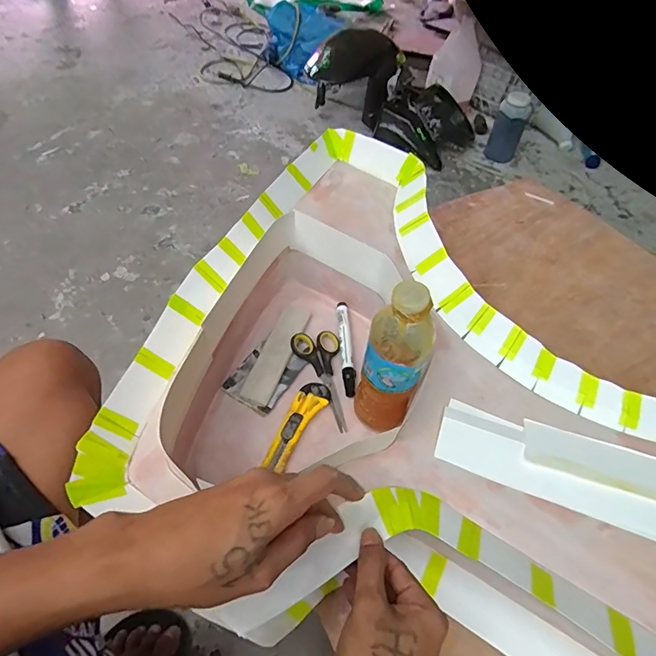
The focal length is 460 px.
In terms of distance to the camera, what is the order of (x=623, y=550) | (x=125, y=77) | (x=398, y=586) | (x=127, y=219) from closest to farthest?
(x=398, y=586) → (x=623, y=550) → (x=127, y=219) → (x=125, y=77)

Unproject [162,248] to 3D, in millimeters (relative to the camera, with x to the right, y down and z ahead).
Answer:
(-403, -193, 1107)

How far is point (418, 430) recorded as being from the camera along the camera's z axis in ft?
1.481

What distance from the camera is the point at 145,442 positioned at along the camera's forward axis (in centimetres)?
42.6

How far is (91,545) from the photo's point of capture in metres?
0.259

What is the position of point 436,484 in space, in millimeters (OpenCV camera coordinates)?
(101, 145, 424)

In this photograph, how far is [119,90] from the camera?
5.071 ft

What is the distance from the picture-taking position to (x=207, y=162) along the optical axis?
134.5cm

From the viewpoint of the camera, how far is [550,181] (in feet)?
4.709

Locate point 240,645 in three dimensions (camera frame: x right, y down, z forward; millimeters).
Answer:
(-123, 449, 643)

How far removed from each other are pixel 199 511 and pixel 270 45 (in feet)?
6.315

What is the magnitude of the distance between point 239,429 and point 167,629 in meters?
0.336

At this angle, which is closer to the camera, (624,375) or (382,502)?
(382,502)

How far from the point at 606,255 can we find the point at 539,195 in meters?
0.185

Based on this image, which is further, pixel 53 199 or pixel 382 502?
pixel 53 199

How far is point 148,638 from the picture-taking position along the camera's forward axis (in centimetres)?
61.2

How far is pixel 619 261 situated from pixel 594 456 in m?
0.546

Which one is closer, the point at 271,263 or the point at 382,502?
the point at 382,502

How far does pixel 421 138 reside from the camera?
1371 millimetres

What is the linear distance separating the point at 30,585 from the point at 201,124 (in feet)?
4.817

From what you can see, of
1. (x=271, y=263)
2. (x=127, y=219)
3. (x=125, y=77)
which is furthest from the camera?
(x=125, y=77)

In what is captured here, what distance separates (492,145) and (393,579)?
142.3 centimetres

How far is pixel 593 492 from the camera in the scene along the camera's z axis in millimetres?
420
